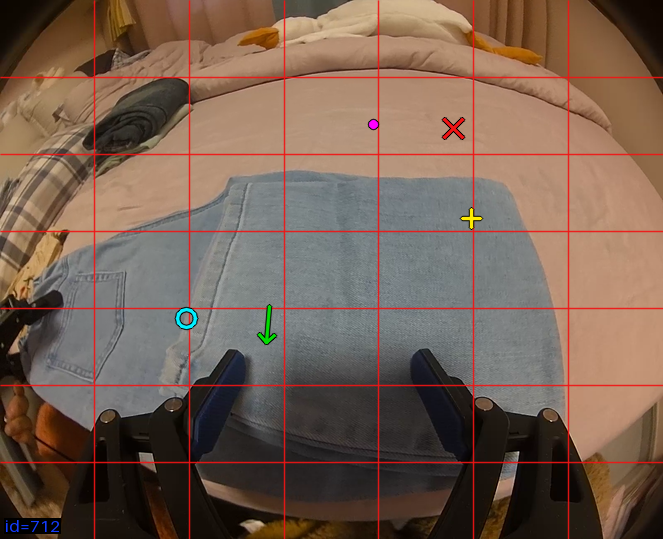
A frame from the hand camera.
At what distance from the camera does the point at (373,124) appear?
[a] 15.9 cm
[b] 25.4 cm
b
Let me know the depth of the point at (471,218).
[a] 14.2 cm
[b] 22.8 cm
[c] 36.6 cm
a
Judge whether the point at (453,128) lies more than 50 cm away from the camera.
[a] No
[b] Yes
a
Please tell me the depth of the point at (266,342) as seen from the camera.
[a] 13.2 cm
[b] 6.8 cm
a
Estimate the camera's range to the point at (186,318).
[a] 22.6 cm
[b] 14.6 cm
b
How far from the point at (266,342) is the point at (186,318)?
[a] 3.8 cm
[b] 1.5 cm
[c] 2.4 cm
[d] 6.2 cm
d
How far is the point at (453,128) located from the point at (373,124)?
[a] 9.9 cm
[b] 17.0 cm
a
